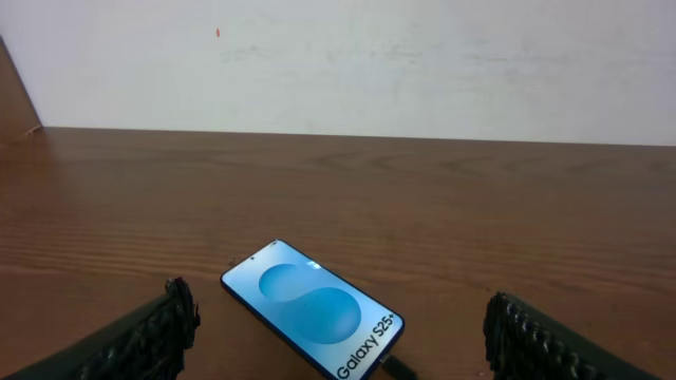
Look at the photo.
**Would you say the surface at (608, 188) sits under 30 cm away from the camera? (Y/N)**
N

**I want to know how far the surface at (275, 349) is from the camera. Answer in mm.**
261

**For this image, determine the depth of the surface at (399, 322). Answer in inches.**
10.8

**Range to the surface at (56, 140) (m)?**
0.569

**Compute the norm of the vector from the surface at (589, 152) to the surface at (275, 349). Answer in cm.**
60.8

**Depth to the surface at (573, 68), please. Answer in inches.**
21.7

